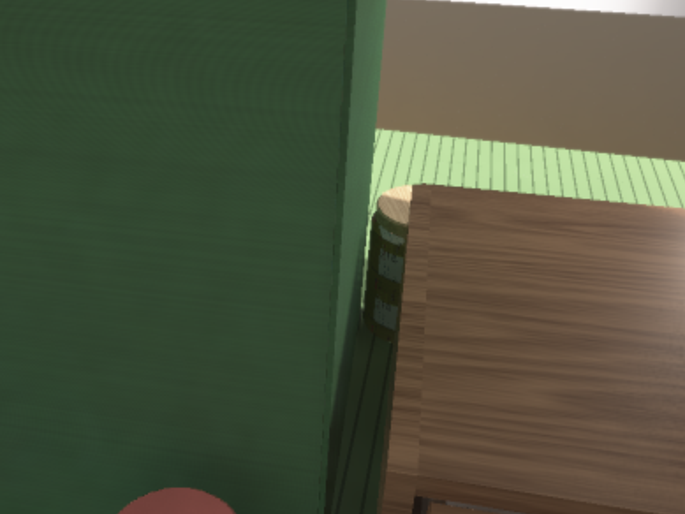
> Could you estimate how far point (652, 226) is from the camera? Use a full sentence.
In this image, the depth of point (652, 226) is roughly 60.3 cm.
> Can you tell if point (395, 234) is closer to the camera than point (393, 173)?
Yes.
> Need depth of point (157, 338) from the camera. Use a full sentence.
The estimated depth of point (157, 338) from the camera is 40.8 cm.
